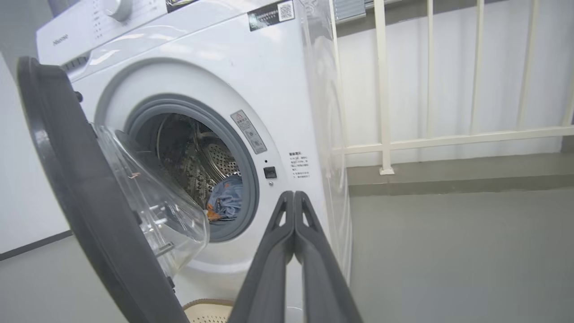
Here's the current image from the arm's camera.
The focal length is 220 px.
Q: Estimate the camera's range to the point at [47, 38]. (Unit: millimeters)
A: ~453 mm
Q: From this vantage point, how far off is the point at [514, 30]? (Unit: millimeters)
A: ~779 mm
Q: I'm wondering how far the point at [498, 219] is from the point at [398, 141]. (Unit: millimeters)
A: ~463 mm
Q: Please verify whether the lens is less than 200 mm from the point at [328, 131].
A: no
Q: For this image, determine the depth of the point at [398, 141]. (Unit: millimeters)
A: ~1012 mm
